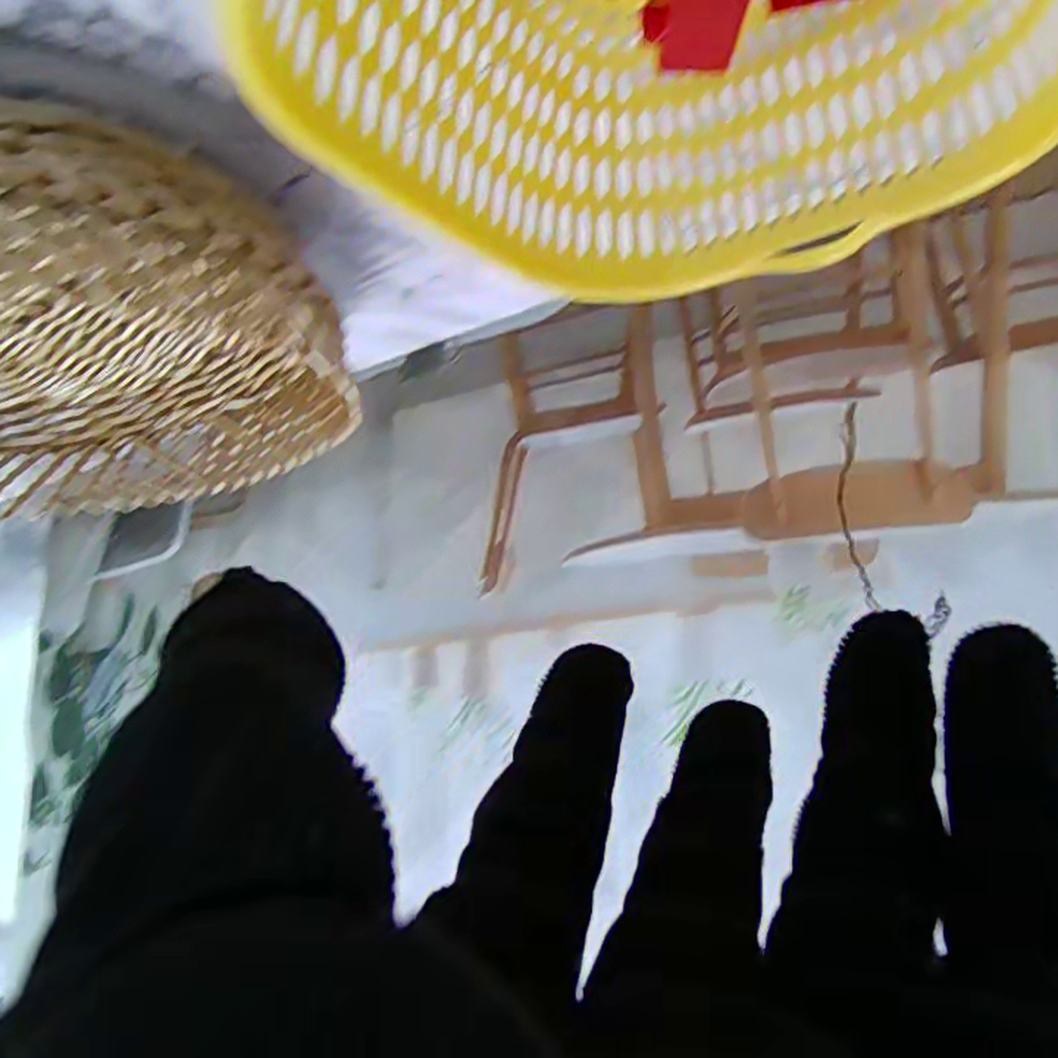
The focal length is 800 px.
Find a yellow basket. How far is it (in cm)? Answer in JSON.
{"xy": [639, 181], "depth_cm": 24.9}
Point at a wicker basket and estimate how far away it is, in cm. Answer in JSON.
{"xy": [33, 332], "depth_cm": 36.0}
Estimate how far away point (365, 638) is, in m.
0.773
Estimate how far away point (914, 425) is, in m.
0.636
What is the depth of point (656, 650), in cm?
65.3
